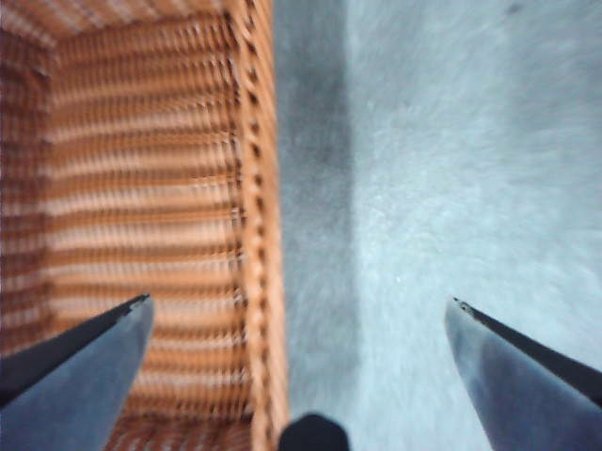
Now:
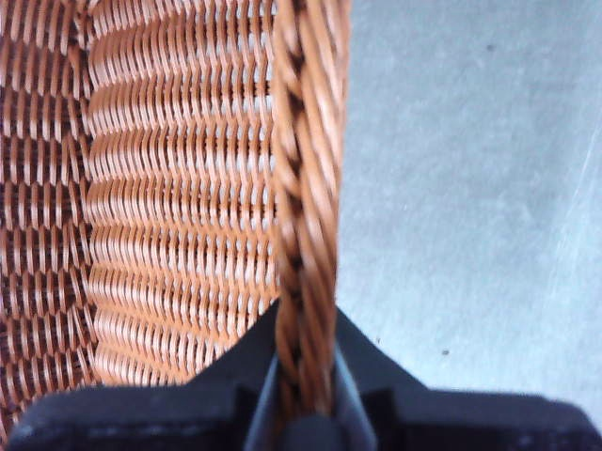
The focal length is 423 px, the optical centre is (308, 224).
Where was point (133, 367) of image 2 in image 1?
out of view
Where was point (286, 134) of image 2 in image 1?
moved
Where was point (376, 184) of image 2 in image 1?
[349, 243]
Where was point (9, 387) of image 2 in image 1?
out of view
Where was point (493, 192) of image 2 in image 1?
[537, 248]
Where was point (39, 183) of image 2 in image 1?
out of view
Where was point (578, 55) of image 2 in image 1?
out of view
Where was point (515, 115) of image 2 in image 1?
[568, 117]
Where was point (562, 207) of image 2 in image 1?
out of view
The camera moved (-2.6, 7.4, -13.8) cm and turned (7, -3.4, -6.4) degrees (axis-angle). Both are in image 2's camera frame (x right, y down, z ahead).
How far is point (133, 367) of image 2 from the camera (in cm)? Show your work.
Same point in image 1: out of view, so can't triangulate
Depth by eye ~ 22.4 cm
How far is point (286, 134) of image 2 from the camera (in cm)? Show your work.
Same point in image 1: it moved, so can't triangulate
Depth by eye ~ 8.9 cm
